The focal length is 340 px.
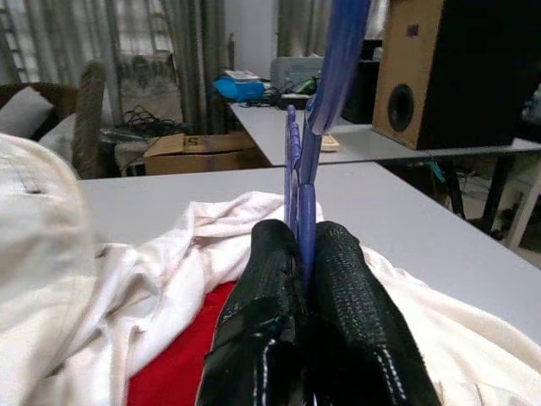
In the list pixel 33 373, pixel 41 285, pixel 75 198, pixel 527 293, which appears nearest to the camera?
pixel 33 373

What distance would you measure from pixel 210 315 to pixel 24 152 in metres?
0.193

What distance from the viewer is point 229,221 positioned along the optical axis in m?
0.399

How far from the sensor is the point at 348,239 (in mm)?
83

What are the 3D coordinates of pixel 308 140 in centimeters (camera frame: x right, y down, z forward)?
(0.8, -1.3, 7.6)

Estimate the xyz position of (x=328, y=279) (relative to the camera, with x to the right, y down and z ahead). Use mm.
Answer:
(12, 16, 69)

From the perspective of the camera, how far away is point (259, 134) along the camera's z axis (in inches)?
38.41

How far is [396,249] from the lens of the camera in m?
0.424

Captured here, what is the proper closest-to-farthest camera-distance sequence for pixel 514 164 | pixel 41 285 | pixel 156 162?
pixel 41 285 → pixel 514 164 → pixel 156 162

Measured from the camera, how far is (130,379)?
8.39 inches

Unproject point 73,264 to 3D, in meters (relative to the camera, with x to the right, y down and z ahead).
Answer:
(-0.130, 0.043, 0.226)

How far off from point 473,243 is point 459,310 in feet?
0.783

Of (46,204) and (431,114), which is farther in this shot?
(431,114)

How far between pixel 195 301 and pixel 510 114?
36.01 inches

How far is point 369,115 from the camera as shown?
3.514 feet

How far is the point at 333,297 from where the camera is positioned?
6.5 cm

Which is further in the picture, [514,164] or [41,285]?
[514,164]

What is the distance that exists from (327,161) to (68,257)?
23.93 inches

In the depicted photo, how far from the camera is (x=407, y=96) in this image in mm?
858

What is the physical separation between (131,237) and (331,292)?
1.361ft

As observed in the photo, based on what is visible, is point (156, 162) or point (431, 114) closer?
point (431, 114)

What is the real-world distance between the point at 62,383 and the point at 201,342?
0.277 feet

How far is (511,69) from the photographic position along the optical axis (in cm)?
79.9
